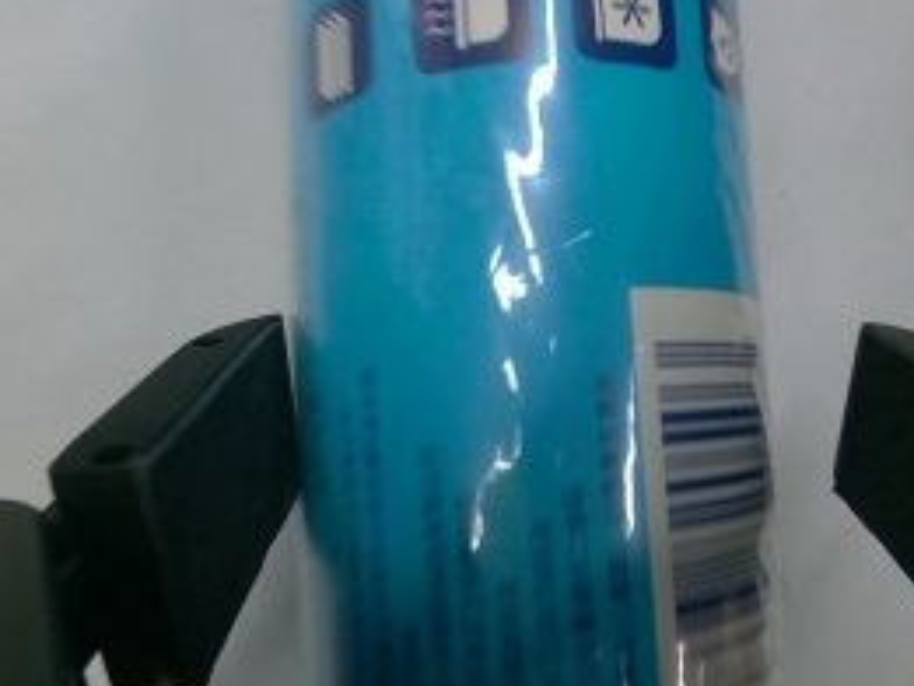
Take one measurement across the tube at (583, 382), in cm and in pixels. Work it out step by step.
Physical span ≈ 4.9 cm
Opposite edges: (303, 398), (761, 372)
Span in the image = √((761 - 303)² + (398 - 372)²) = 459 px
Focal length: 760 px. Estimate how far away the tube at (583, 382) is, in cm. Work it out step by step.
Depth = focal length × physical span / span in the image = 760 × 4.9 / 459 = 8.1 cm
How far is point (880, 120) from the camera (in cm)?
13.7
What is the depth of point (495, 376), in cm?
7.6
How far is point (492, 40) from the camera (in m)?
0.08
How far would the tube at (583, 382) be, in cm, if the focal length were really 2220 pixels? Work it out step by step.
Depth = focal length × physical span / span in the image = 2220 × 4.9 / 459 = 23.7 cm
